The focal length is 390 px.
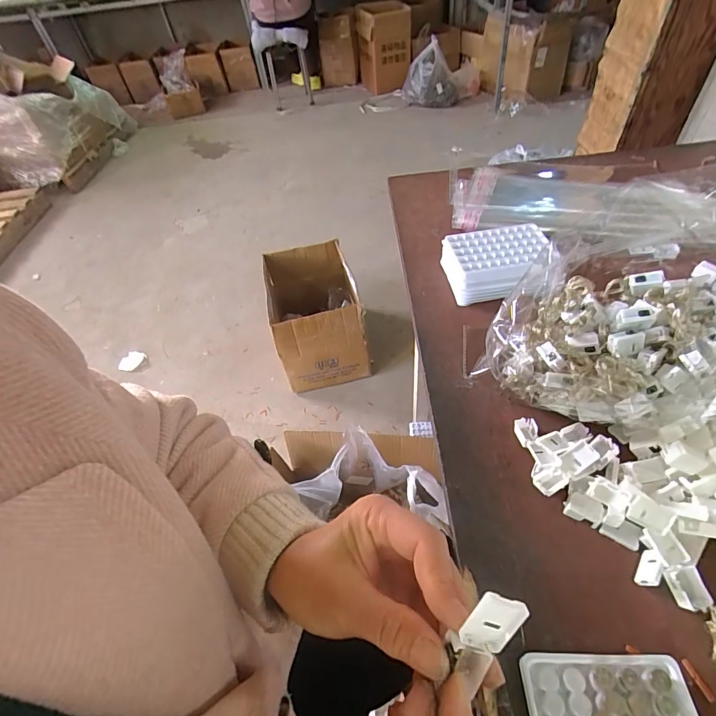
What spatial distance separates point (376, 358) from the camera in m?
1.415

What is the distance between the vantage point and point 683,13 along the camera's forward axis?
0.946 metres

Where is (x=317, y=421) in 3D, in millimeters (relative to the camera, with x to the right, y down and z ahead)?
(-128, 201, 1265)

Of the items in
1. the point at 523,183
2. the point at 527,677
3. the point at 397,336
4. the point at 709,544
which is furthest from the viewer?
the point at 397,336

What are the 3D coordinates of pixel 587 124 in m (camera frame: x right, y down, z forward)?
(0.749, -0.760, 1.268)

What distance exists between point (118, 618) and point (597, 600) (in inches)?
12.13

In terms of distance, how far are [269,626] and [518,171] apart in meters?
0.723

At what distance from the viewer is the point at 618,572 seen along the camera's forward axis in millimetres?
293

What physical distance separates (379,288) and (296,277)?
1.706 ft

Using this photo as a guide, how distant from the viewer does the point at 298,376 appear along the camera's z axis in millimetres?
1262

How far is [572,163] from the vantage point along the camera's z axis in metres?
0.685

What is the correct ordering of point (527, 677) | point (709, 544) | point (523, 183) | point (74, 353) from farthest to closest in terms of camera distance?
point (523, 183) > point (709, 544) > point (527, 677) > point (74, 353)

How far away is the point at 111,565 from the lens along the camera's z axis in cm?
19.2

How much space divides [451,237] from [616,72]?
109.4 cm

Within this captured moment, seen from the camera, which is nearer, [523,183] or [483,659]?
[483,659]

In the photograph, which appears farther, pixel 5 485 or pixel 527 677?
pixel 527 677

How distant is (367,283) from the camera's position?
6.292 ft

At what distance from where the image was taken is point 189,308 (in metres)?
1.696

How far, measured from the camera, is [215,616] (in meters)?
0.229

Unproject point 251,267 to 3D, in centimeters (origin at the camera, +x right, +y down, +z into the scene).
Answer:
(-46.6, -40.1, 173.9)

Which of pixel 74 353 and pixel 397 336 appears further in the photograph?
pixel 397 336

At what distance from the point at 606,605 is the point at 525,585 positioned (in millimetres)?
57

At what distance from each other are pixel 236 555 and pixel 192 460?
0.089 meters
